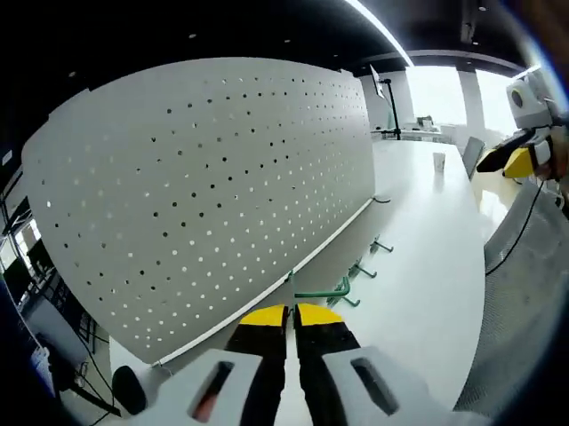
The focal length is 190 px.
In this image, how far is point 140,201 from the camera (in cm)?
15.5

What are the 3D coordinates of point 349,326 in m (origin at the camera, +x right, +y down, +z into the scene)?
(0.086, 0.152, 0.219)

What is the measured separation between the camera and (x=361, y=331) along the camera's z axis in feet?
0.676

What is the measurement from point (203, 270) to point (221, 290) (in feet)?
0.154

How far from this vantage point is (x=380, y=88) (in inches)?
63.51

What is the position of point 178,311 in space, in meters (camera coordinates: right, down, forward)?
(-0.149, 0.129, 0.201)

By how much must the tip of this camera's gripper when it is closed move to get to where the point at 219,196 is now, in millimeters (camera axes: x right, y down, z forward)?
(-82, -75, 96)

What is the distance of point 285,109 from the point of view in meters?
0.259

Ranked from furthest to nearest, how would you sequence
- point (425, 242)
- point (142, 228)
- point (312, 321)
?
point (425, 242) → point (142, 228) → point (312, 321)

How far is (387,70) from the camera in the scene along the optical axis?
3.702 meters

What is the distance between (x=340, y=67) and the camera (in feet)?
12.640

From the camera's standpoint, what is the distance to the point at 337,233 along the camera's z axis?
0.425 m

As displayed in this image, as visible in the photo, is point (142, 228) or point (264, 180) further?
point (264, 180)

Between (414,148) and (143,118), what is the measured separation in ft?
5.201

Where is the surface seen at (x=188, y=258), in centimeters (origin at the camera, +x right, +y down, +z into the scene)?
(-12.2, 5.2, 20.6)

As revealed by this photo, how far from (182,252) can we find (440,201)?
639 mm

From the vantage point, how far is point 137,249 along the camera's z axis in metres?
0.159

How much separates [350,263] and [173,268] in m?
0.294

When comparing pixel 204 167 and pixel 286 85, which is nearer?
pixel 204 167

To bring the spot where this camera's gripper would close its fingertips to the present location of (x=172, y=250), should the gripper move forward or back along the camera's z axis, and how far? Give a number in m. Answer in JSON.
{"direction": "forward", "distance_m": 0.066}

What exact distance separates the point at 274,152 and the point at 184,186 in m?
0.136

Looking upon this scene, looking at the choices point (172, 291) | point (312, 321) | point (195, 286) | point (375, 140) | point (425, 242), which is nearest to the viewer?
point (312, 321)

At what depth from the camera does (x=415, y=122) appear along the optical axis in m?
2.838

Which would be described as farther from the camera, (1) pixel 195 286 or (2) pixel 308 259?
(2) pixel 308 259

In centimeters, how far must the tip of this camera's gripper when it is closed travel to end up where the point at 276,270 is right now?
19.6

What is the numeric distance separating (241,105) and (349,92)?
0.310 metres

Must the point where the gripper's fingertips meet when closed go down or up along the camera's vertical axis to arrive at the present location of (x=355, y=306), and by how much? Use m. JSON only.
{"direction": "down", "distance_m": 0.084}
